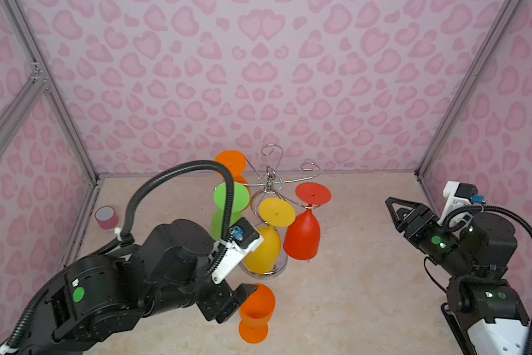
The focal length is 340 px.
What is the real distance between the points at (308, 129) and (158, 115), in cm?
48.2
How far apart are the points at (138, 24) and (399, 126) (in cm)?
84.0
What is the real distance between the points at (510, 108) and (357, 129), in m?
0.394
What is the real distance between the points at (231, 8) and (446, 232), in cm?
70.4
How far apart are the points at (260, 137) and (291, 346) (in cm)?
65.3
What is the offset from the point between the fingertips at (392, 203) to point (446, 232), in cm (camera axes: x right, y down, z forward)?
5.3, 5.1, -10.0
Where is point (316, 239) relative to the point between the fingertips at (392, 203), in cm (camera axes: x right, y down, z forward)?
-13.8, 8.2, 8.0
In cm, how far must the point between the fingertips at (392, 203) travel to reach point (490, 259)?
22.4
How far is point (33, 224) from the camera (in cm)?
94.0
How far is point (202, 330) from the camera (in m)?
0.884
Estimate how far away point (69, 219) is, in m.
1.135
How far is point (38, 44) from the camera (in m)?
0.904
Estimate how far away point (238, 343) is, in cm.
86.1
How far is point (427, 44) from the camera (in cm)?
91.8
